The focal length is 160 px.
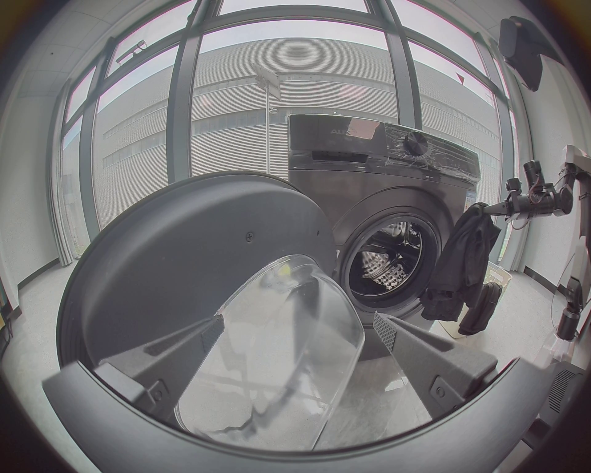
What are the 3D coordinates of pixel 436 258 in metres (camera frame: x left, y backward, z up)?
(-0.428, -0.386, -0.067)

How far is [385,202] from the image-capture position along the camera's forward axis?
341 mm

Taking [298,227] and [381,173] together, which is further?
[381,173]

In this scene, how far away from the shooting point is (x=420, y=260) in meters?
0.443

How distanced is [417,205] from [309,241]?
0.329 m

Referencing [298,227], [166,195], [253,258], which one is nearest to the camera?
[166,195]

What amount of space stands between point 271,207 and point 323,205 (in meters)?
0.215

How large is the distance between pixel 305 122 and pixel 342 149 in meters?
0.091

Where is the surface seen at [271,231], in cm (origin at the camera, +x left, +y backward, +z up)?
(2.2, -14.4, 0.5)

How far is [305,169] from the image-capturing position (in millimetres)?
309

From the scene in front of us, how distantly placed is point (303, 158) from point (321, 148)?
0.039 metres

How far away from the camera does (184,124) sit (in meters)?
0.749

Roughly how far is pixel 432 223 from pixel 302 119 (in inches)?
16.52

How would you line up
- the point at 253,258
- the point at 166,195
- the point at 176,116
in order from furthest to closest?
the point at 176,116 → the point at 253,258 → the point at 166,195

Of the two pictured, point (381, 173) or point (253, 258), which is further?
point (381, 173)

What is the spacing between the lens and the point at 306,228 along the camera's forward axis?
0.201 metres

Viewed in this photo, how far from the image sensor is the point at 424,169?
0.981 ft

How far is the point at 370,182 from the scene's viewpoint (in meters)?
0.315

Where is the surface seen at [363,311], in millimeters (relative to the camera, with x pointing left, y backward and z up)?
(-213, -448, -236)

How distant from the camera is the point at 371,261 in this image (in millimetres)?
746

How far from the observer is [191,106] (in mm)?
748

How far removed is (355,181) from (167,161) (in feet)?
3.566

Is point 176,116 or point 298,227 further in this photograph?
point 176,116
